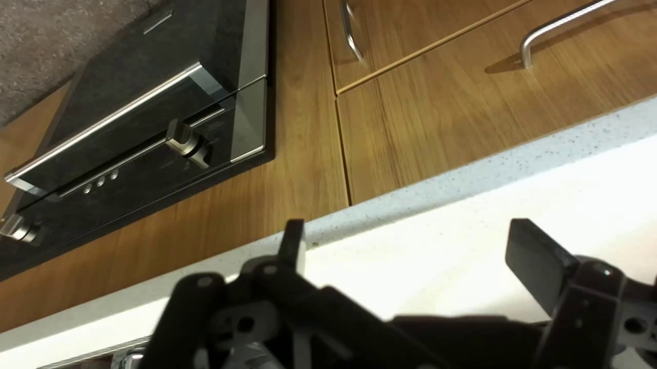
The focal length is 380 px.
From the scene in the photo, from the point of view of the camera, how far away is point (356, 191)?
0.336 metres

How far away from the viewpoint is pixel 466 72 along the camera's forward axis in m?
0.348

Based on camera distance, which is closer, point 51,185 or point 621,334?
point 621,334

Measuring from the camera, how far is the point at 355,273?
33.1 centimetres

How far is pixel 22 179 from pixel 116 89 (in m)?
0.231

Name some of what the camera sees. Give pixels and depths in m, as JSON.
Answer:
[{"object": "oven", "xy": [153, 118], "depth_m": 0.578}]

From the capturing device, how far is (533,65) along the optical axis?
1.032 ft

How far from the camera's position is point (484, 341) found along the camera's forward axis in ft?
0.289

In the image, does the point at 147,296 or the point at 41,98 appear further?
the point at 41,98

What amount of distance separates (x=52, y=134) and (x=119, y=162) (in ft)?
0.949

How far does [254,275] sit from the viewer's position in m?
0.113

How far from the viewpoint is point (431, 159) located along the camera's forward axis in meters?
0.314

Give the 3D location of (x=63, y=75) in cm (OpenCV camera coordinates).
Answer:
(-86.3, -35.7, 122.1)

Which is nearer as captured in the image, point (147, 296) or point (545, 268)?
point (545, 268)

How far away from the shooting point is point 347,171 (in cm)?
35.6

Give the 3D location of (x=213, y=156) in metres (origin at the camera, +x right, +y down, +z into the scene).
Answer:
(-0.141, -0.035, 0.454)

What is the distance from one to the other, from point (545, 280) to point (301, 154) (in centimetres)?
29.9

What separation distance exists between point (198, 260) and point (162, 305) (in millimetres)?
55
